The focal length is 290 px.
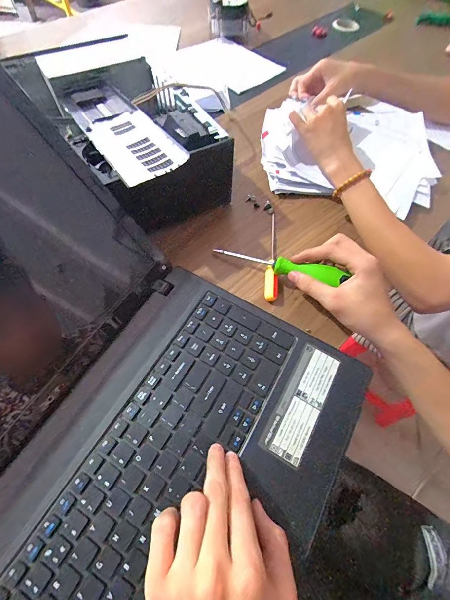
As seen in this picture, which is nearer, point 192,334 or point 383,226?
point 192,334

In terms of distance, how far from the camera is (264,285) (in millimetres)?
359

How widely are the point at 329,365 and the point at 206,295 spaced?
0.507 ft

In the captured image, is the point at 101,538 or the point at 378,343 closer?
the point at 101,538

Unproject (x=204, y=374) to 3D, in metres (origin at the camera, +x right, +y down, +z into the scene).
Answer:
(-0.021, 0.076, 0.292)

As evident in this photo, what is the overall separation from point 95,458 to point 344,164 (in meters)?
0.451

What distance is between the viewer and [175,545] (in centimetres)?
18.7

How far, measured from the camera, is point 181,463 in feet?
0.832

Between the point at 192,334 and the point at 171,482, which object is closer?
the point at 171,482

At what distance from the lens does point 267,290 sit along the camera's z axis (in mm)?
354

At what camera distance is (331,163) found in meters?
0.401

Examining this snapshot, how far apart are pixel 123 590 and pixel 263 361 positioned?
210mm

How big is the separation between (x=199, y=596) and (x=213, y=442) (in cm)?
10.4

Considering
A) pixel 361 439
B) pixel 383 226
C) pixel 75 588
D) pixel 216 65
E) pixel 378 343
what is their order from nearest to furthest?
pixel 75 588 → pixel 378 343 → pixel 383 226 → pixel 216 65 → pixel 361 439

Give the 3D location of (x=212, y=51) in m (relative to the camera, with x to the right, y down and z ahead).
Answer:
(-0.029, -0.599, 0.691)

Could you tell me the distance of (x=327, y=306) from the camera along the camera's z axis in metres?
0.315

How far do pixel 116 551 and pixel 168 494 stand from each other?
52 millimetres

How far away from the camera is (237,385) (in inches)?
11.35

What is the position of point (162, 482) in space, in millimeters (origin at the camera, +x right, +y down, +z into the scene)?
(-54, 157, 246)

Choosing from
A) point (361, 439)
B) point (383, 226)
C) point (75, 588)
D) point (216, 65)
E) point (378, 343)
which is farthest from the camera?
point (361, 439)

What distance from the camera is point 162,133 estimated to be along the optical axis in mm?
349

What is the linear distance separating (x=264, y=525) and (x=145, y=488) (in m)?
0.102

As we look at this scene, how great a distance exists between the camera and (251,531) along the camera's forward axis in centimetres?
19.6
